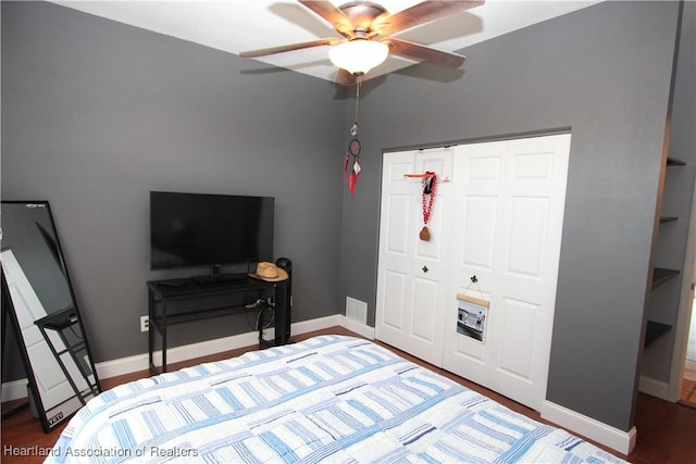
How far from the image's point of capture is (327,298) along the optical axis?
4.16m

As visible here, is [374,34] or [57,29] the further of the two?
[57,29]

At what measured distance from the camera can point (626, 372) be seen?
2193 millimetres

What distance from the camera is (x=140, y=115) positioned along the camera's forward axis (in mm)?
2861

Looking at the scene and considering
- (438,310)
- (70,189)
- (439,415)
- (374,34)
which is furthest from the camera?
(438,310)

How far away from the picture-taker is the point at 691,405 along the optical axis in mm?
2824

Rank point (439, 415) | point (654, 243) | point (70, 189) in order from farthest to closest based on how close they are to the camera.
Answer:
point (70, 189), point (654, 243), point (439, 415)

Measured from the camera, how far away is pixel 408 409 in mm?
1479

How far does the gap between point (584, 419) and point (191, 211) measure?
10.4 feet

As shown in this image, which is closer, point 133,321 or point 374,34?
point 374,34

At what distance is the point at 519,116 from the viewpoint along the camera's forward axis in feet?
8.68

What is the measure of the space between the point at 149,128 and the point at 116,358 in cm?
185

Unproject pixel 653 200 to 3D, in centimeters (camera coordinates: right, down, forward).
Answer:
(174, -18, 208)

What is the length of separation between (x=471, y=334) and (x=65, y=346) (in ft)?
9.74

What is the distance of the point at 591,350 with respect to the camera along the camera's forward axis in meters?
2.34

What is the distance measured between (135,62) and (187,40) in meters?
0.46

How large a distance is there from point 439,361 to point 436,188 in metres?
1.55

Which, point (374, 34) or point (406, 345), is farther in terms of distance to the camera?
point (406, 345)

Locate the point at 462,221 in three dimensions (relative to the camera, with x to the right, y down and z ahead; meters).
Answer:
(0.96, -0.09, 3.05)

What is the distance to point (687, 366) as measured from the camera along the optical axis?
3.44 meters

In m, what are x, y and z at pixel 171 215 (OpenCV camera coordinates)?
(-1.39, -0.13, 2.87)

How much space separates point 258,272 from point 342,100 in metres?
2.08

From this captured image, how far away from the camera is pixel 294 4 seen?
2.35 m
